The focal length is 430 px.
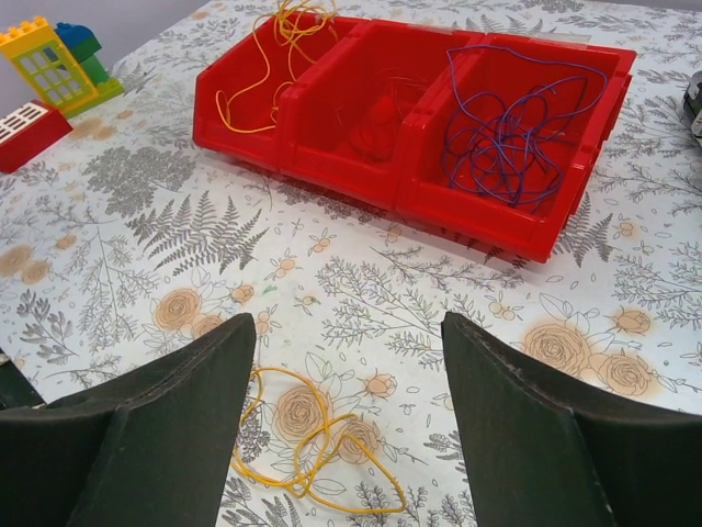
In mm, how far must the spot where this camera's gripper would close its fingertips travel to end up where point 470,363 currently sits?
47

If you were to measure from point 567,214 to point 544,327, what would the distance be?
77 mm

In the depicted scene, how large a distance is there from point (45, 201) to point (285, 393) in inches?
15.28

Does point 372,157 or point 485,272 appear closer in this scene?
point 485,272

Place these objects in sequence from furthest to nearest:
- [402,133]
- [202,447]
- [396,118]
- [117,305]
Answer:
[396,118]
[117,305]
[402,133]
[202,447]

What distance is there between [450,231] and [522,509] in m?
0.288

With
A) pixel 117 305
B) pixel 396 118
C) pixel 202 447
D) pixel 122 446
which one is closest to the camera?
pixel 122 446

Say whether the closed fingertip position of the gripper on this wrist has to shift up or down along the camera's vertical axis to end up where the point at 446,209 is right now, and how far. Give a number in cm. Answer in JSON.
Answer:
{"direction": "up", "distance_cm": 6.3}

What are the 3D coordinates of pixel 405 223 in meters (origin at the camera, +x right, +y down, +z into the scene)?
(0.046, -0.038, 0.368)

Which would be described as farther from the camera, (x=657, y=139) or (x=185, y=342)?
(x=657, y=139)

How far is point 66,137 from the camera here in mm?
558

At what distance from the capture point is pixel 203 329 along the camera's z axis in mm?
340

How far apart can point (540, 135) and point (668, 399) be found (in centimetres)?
24.8

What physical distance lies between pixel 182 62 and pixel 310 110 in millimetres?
362

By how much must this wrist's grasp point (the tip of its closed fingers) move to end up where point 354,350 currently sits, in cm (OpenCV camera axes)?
(0.4, 3.9, 15.7)

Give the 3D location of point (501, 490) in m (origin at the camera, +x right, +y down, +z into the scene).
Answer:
(0.033, 0.048, 0.092)

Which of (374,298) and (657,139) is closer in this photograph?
(374,298)

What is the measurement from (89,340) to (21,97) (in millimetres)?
500

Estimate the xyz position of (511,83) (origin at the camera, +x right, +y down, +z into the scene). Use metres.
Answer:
(0.142, -0.163, 0.378)

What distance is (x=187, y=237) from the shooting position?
0.405 meters

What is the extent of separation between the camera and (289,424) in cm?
28.3

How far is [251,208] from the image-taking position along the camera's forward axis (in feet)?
1.355

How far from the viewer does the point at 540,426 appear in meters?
0.074

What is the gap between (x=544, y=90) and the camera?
1.110 ft

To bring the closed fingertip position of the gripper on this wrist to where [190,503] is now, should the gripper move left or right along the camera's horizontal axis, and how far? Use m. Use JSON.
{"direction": "left", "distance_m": 0.033}

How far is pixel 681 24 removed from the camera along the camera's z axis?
0.466 metres

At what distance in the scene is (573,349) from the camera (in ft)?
0.915
